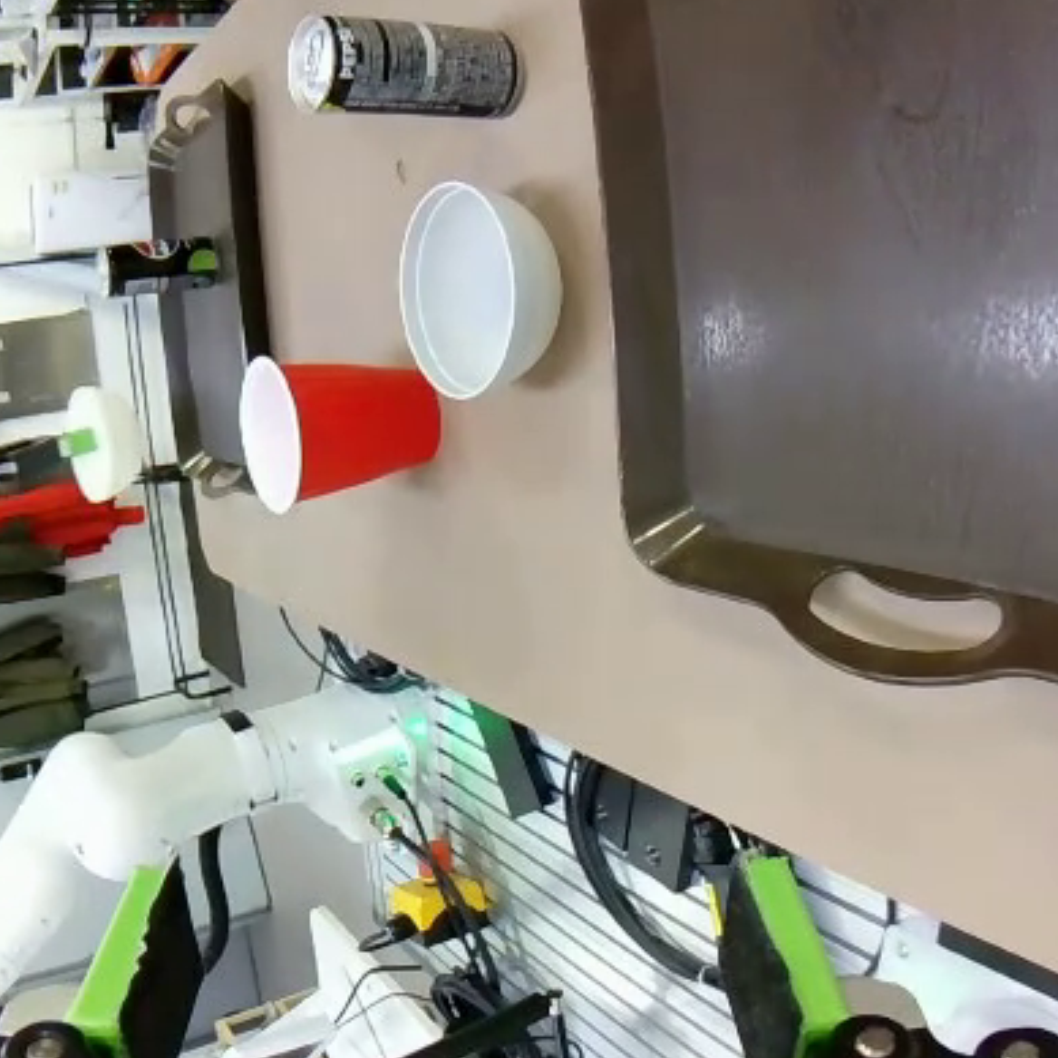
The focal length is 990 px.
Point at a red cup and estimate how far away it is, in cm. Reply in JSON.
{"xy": [327, 431], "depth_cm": 57.1}
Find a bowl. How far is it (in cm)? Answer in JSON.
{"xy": [482, 289], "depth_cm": 53.8}
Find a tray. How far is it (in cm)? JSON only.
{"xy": [936, 186], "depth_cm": 28.9}
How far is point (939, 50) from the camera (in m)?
0.269
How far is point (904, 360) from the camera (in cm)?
32.0
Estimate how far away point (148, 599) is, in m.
4.214
